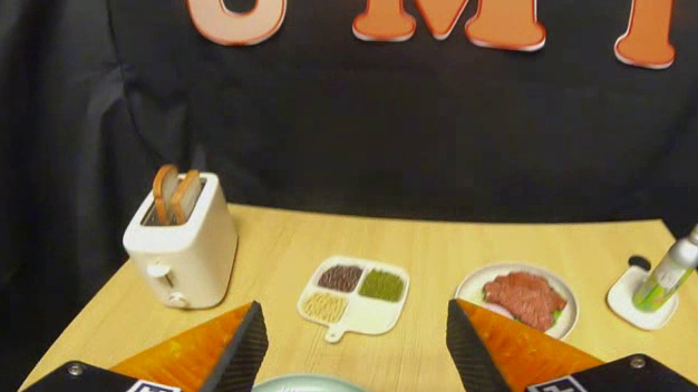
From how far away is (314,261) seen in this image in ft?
2.233

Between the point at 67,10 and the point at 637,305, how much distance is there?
53.91 inches

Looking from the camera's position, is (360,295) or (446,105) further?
(446,105)

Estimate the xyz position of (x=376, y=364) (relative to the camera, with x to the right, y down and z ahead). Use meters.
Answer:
(0.037, 0.278, 0.470)

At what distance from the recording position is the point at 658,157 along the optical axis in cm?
60.3

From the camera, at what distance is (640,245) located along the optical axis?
60.1 cm

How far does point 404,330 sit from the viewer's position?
0.523m

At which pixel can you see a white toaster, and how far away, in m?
(182, 249), 0.462 m

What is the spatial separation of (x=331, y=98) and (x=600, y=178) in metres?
0.630

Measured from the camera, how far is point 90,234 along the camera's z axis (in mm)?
821

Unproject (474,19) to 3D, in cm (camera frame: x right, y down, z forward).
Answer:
(22.2, -35.2, 54.5)

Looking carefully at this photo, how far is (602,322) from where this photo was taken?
463 mm

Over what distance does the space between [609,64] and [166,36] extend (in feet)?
3.170

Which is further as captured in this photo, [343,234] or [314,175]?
[314,175]

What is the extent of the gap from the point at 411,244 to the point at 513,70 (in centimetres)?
43.3

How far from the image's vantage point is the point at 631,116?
1.872 feet

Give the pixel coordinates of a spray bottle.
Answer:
[670, 267]

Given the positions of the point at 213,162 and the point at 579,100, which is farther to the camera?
the point at 213,162

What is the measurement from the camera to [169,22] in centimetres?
68.4
